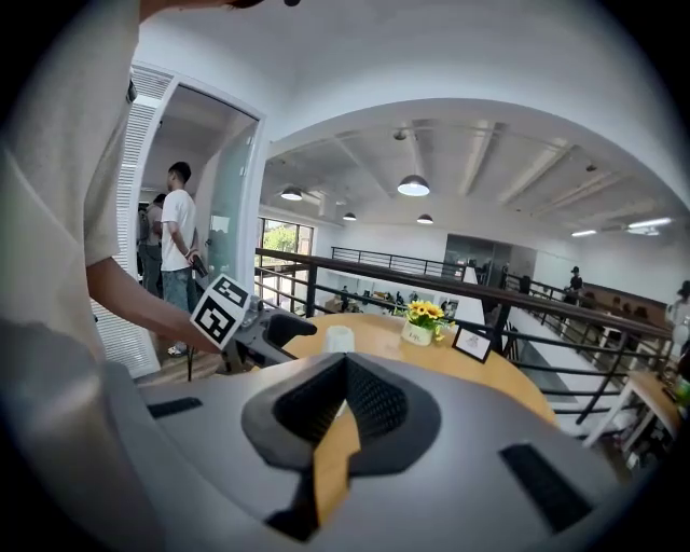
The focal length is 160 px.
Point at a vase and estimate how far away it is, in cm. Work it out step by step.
Pixel: (340, 339)
Endpoints: (326, 339), (354, 339)
Span in pixels = 354 − 326 = 28 px
Actual span ≈ 4.6 cm
Distance from the camera = focal length × actual span ÷ span in pixels = 160 × 4.6 ÷ 28 = 26.3 cm
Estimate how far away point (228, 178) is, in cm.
127.2
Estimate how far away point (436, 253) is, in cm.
486.5
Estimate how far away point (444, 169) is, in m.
3.338
